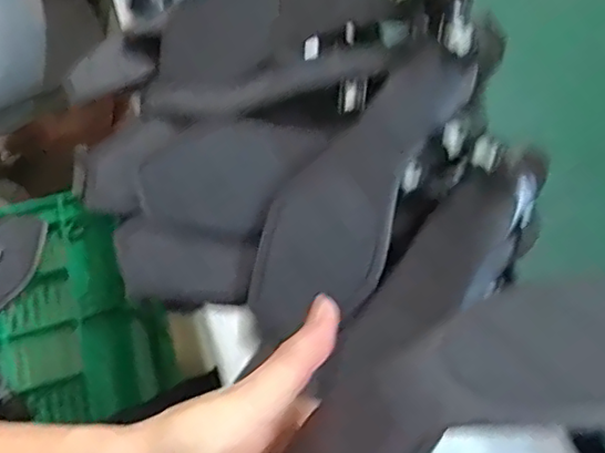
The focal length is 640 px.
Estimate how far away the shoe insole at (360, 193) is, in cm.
40.8
